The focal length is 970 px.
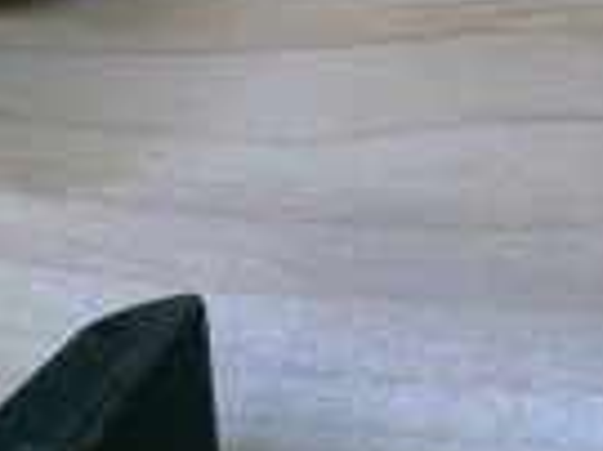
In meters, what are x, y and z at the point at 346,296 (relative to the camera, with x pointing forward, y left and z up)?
(0.115, -0.005, -0.008)

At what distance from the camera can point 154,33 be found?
14.4cm

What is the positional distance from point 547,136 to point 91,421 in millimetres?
77

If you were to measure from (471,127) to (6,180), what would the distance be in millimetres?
59

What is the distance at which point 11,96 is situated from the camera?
0.462 feet

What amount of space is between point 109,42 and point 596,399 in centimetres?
8.4

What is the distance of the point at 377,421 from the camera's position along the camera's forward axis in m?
0.11

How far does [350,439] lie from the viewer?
105mm

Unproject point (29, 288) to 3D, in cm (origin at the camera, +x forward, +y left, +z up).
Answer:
(12.3, 3.2, -0.8)

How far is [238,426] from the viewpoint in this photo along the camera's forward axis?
108 millimetres

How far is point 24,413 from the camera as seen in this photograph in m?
0.07

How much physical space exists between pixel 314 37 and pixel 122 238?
0.128 ft

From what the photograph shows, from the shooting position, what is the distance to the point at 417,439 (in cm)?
10.4

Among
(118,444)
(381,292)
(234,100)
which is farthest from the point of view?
(234,100)

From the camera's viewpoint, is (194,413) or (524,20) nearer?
(194,413)

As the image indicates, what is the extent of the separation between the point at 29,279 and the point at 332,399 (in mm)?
41

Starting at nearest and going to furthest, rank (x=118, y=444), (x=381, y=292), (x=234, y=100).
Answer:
(x=118, y=444) → (x=381, y=292) → (x=234, y=100)

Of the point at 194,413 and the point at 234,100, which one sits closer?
the point at 194,413

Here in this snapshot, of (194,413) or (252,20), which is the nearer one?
(194,413)

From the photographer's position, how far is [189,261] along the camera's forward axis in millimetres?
122

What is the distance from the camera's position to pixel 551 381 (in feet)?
0.34

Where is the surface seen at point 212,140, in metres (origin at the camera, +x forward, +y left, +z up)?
(0.131, 0.011, 0.011)
